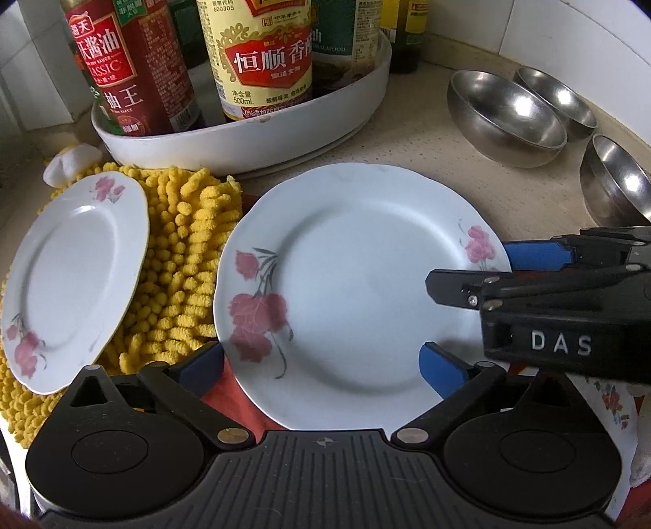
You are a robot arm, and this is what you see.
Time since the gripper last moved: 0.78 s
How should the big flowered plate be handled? Hold it firmly but gently by the rim and set it down softly, since it could chip or break.
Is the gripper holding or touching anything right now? Its jaws are around the edge of the large white plate with pink flowers, apparently gripping it.
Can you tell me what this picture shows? A black gripper with blue pads is at a large flowered plate on a kitchen counter, with a smaller plate on yellow chenille fabric, metal bowls and sauce bottles nearby.
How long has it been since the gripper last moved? 0.78 s
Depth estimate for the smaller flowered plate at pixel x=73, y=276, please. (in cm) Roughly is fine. 17cm
